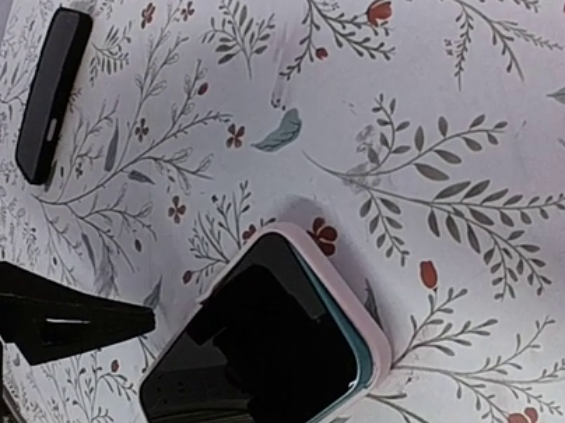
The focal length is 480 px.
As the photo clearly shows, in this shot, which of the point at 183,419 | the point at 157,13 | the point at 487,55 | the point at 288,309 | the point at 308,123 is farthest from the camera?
the point at 157,13

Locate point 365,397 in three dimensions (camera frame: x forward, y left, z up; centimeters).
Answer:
(16.9, -3.1, -7.0)

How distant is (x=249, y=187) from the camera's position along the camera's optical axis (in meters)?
0.213

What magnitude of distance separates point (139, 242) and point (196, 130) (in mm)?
77

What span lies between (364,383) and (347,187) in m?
0.073

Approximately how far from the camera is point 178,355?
220 mm

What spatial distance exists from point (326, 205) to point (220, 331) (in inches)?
2.77

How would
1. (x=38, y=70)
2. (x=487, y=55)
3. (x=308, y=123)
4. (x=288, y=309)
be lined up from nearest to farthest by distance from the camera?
(x=487, y=55) < (x=288, y=309) < (x=308, y=123) < (x=38, y=70)

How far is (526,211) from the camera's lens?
13.6cm

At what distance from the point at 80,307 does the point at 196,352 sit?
0.186 feet

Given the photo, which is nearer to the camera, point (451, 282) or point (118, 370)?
point (451, 282)

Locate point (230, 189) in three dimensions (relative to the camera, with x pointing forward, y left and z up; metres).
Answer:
(0.222, 0.024, 0.010)

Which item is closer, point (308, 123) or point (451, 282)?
point (451, 282)

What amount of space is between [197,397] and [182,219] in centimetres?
9.0

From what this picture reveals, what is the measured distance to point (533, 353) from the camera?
0.428 feet

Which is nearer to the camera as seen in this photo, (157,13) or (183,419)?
(183,419)

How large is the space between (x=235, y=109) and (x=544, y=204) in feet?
0.476

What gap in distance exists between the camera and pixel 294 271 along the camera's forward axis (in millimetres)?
173

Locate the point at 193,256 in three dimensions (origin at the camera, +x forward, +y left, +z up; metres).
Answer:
(0.236, 0.045, -0.022)

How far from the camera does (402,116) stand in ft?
0.545

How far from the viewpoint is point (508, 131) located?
0.462 feet

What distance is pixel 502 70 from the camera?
142 millimetres

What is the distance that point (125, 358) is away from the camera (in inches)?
10.89
